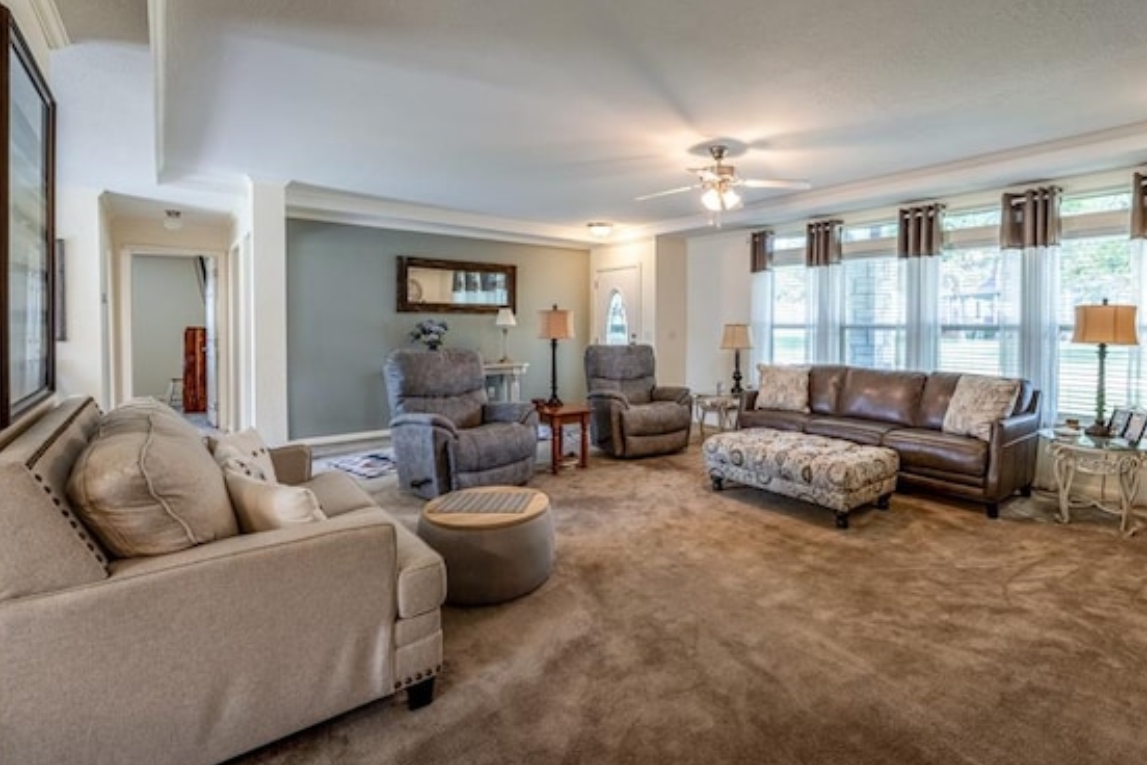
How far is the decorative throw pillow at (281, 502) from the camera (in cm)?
191.5
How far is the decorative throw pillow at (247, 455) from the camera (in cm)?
246.9
